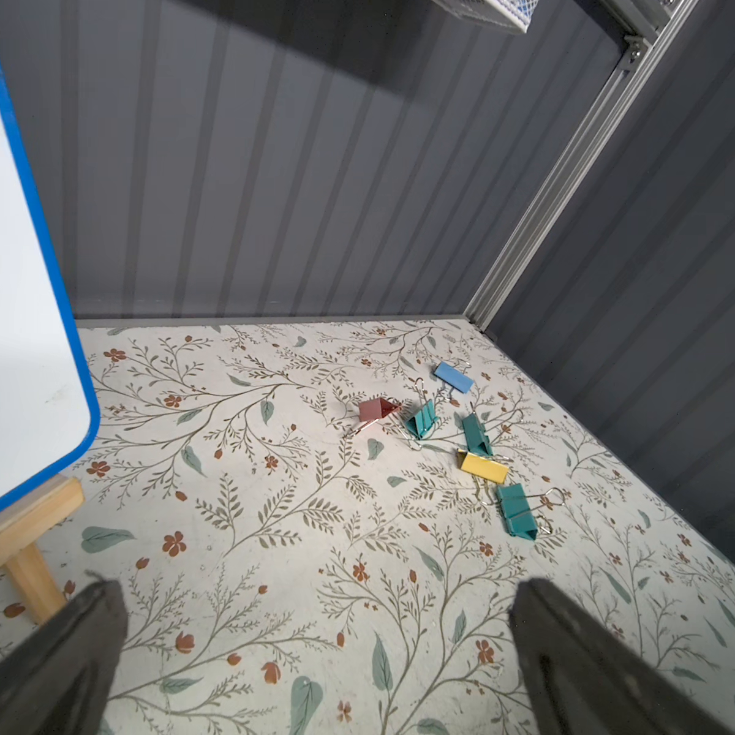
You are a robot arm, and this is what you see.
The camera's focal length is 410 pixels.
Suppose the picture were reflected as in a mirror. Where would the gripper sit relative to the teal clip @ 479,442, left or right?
Right

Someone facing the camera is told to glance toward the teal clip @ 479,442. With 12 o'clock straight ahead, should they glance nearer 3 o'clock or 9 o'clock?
9 o'clock

